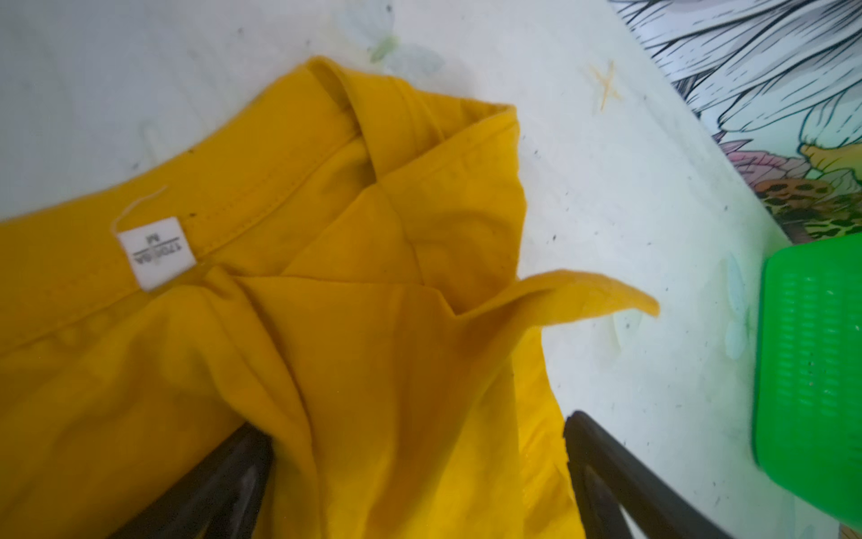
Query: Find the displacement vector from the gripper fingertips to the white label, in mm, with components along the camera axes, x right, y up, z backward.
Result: -75, 52, 6
